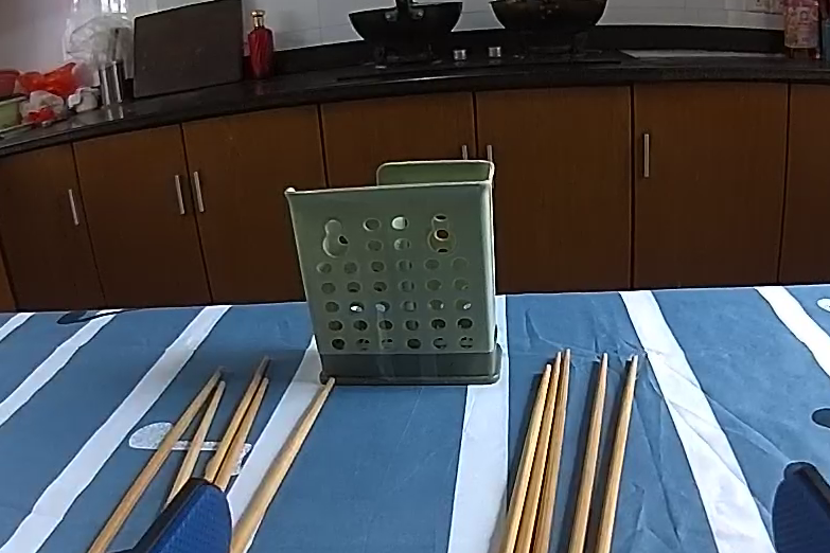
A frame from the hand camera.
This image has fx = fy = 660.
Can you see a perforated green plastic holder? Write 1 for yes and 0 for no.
1

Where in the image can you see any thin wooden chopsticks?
(546,515)

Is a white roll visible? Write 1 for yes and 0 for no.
0

